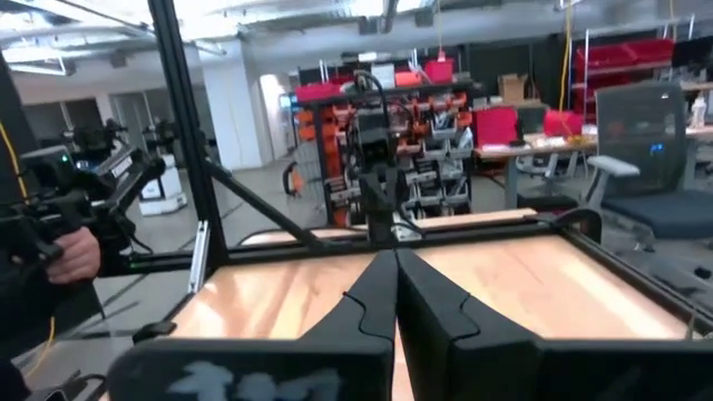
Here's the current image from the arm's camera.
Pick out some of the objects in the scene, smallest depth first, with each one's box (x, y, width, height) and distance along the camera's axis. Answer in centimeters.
wooden desk: [170, 209, 515, 192]; 54.6 cm
dark gray office chair: [585, 81, 128, 170]; 200.9 cm
wooden desk: [475, 126, 238, 83]; 224.3 cm
red storage bin: [424, 58, 31, 26]; 225.8 cm
clear plastic bottle: [691, 95, 15, 33]; 236.3 cm
red storage bin: [544, 110, 40, 27]; 236.7 cm
red storage bin: [473, 106, 45, 41]; 249.1 cm
red storage bin: [295, 82, 45, 19]; 261.2 cm
white mobile robot base: [139, 155, 48, 62]; 371.3 cm
red storage bin: [624, 39, 50, 24]; 374.6 cm
red storage bin: [575, 45, 61, 27]; 379.1 cm
cardboard box: [498, 74, 30, 28]; 421.6 cm

